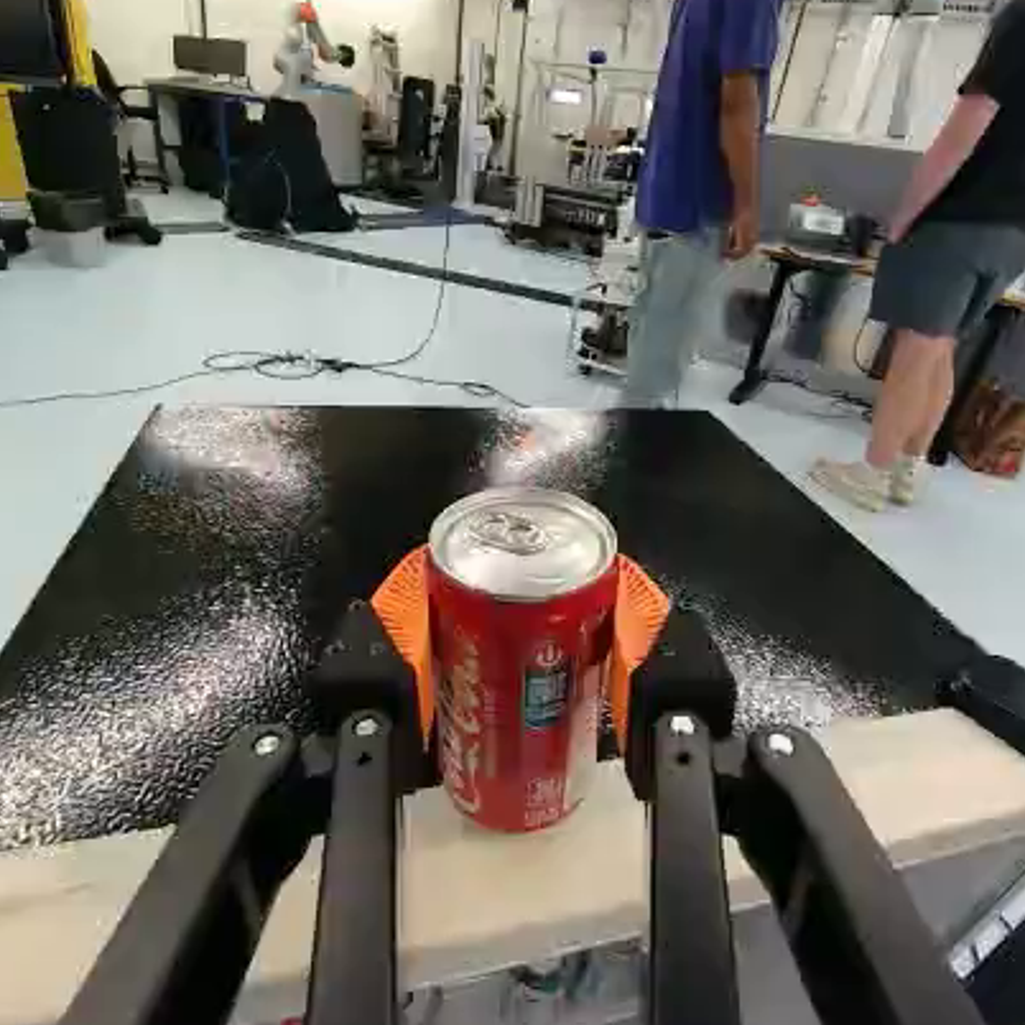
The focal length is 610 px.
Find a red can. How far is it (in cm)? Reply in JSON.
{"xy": [523, 559], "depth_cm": 17.1}
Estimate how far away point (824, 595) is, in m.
0.353
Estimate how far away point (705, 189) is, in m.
1.759
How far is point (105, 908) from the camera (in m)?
0.175
